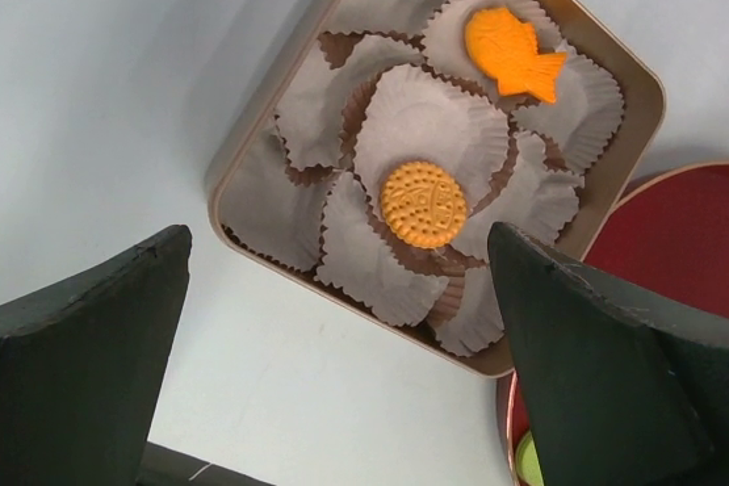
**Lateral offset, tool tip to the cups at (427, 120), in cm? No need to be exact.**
5 centimetres right.

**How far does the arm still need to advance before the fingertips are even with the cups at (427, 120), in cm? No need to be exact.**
13 centimetres.

